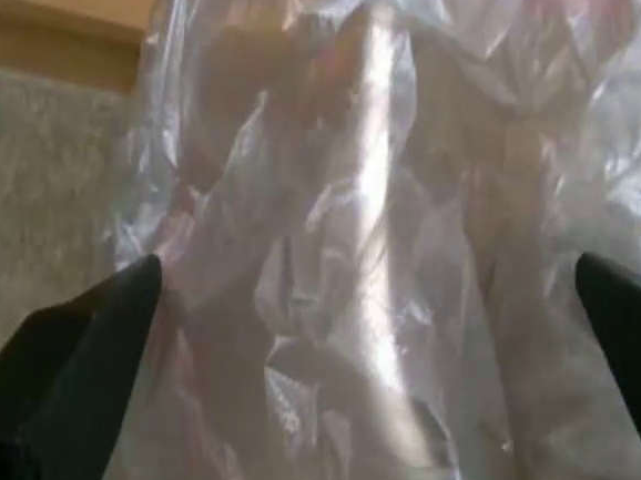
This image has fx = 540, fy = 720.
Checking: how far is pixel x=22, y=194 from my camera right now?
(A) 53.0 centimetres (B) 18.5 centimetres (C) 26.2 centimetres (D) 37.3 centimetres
D
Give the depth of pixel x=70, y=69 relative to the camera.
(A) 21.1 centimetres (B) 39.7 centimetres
B
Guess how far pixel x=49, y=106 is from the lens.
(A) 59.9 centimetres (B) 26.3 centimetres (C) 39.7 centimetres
C
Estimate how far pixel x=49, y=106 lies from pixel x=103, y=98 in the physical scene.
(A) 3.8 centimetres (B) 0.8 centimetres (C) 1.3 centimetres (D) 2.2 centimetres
A
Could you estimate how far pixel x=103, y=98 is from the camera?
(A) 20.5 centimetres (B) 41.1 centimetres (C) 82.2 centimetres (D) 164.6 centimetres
B
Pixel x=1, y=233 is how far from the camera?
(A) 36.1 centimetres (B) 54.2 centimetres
A
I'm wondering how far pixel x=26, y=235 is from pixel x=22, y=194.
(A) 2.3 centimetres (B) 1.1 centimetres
A
